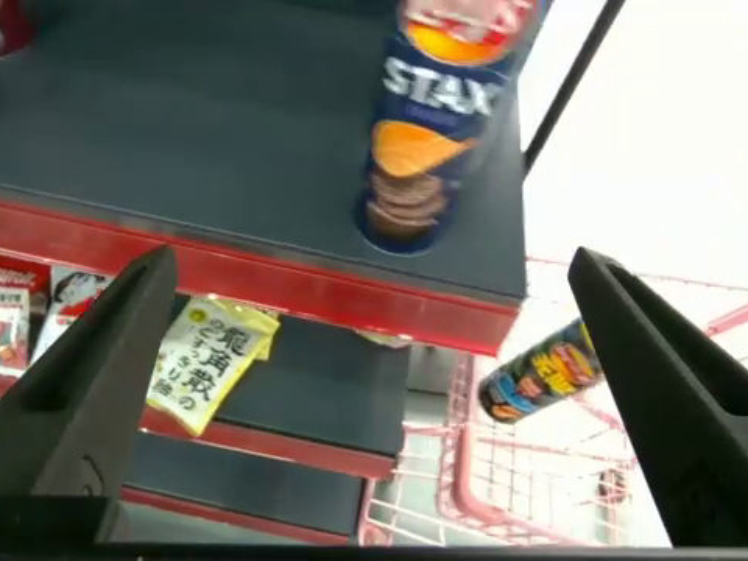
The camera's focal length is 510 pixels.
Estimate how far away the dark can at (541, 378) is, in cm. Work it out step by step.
True span ≈ 6.1 cm
Endpoints: (524, 352), (556, 402)
Span in pixels = sqrt((556 - 524)^2 + (402 - 352)^2) = 59 px
Distance = focal length * true span / span in pixels = 510 * 6.1 / 59 = 52.7 cm
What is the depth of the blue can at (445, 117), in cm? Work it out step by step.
True span ≈ 5.4 cm
Endpoints: (382, 90), (483, 134)
Span in pixels = sqrt((483 - 382)^2 + (134 - 90)^2) = 110 px
Distance = focal length * true span / span in pixels = 510 * 5.4 / 110 = 25.0 cm
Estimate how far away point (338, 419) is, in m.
0.708
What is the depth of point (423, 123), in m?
0.244
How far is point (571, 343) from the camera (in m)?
0.494
